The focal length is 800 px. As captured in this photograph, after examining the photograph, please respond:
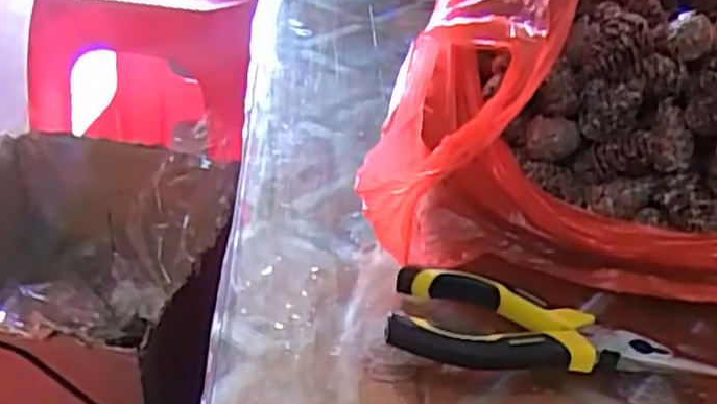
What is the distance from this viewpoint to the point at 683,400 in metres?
0.367

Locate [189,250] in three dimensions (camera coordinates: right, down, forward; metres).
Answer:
(-0.186, 0.053, 0.881)

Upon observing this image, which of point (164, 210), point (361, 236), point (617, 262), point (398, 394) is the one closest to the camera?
point (398, 394)

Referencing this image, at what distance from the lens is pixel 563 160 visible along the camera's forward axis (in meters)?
0.402

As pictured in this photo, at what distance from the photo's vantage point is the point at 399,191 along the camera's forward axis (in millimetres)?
407

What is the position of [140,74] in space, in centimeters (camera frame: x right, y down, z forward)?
(-36.0, -21.1, 132.2)

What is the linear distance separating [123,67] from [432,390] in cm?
109.5

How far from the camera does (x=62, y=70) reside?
3.279 feet

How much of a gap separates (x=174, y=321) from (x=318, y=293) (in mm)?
335

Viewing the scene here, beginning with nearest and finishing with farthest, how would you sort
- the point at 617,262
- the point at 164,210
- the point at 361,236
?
the point at 617,262
the point at 361,236
the point at 164,210

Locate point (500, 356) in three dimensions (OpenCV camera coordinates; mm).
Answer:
(66, 72, 369)

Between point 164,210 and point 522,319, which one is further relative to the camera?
point 164,210

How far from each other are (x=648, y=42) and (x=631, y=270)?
11.6 cm

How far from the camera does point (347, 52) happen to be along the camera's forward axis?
654 mm

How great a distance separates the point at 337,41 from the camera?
66.9cm

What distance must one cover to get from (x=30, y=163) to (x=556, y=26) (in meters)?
0.701

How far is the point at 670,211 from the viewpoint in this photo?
15.17 inches

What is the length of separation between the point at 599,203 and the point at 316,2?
1.338 feet

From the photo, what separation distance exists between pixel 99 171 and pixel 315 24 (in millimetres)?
375

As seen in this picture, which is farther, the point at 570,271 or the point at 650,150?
the point at 570,271

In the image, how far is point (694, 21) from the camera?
38.8cm

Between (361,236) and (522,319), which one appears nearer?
(522,319)

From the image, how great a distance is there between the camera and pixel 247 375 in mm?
368
